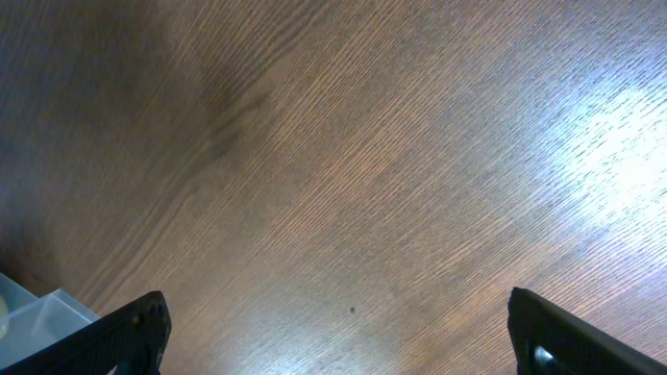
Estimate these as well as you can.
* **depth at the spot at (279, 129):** 25.0 cm.
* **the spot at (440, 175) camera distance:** 23.8 cm.
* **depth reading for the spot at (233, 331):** 31.9 cm.
